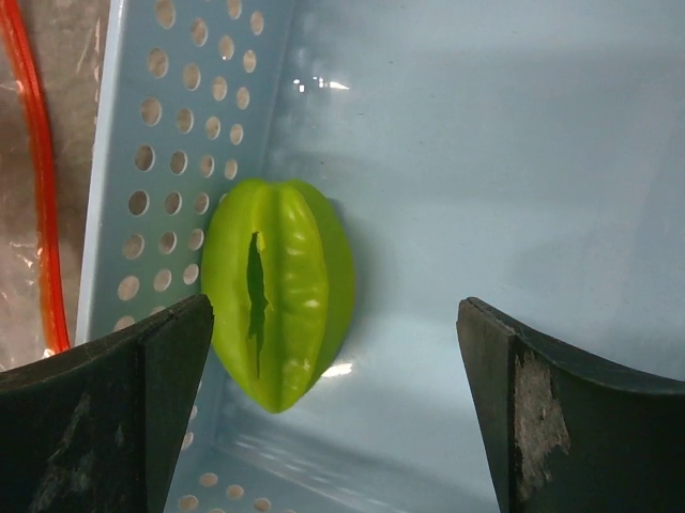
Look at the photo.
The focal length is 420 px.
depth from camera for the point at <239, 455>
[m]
Roughly 0.217 m from the viewpoint.
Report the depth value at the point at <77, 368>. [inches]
It's roughly 3.1 in from the lens.
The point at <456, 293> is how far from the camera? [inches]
The depth is 7.1 in.
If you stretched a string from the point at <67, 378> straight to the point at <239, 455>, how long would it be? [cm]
About 16.8 cm.
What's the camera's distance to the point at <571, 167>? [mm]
The depth is 161 mm.
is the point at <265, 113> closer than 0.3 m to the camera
yep
